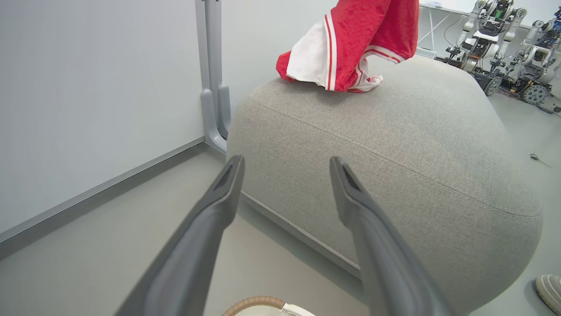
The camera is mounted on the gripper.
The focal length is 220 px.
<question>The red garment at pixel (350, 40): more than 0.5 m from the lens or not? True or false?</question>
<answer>false</answer>
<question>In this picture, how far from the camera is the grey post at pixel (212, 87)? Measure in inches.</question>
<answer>approx. 25.2 in</answer>
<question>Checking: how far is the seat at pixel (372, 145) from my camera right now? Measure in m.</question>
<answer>approx. 0.325 m</answer>
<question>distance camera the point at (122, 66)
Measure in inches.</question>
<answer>approx. 16.7 in</answer>
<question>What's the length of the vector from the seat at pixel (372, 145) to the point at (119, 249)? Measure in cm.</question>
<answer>approx. 52.5 cm</answer>
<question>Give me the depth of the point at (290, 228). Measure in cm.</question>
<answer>approx. 44.3 cm</answer>
